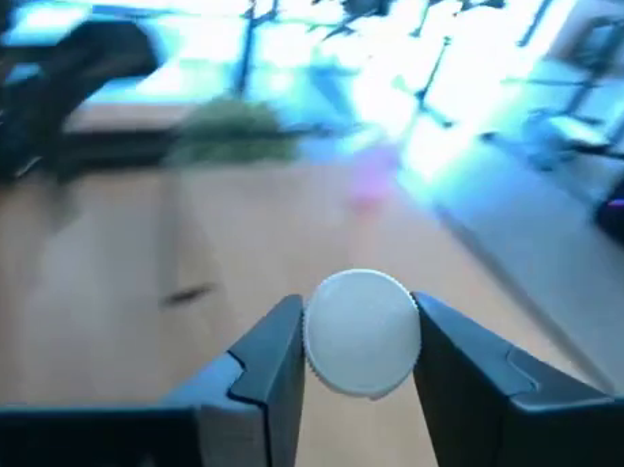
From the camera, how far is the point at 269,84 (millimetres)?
2702
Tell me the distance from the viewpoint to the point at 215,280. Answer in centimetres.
25.7
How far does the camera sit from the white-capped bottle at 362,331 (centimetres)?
9.0
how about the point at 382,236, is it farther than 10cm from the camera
Yes.
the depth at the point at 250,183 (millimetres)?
331
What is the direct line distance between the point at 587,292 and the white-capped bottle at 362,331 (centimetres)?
224.8
